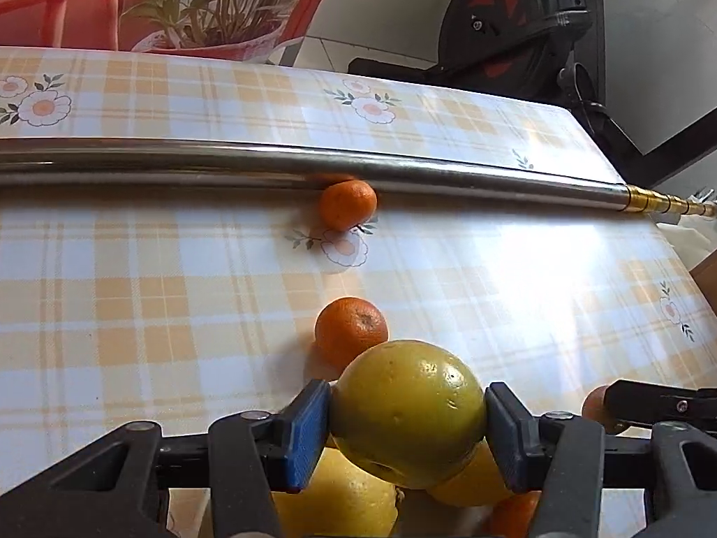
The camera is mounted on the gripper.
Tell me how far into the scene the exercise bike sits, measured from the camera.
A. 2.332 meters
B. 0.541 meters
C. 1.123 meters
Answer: C. 1.123 meters
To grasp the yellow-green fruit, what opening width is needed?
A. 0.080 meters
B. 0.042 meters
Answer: B. 0.042 meters
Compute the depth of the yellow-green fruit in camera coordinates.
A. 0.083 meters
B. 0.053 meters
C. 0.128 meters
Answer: C. 0.128 meters
